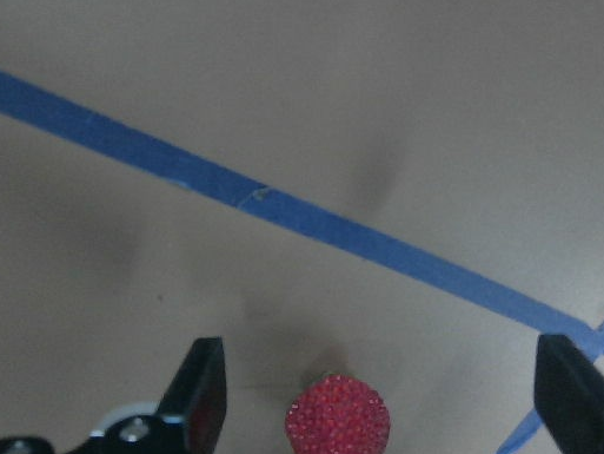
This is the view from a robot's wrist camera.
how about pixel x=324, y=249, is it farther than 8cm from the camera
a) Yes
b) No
a
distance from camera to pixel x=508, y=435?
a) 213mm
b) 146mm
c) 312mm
a
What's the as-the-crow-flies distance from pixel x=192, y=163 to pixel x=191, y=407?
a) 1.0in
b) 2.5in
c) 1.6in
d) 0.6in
b
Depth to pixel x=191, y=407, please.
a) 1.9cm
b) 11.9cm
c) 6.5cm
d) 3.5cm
b
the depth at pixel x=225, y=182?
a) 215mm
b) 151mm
b
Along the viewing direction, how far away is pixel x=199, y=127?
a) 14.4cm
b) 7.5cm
a
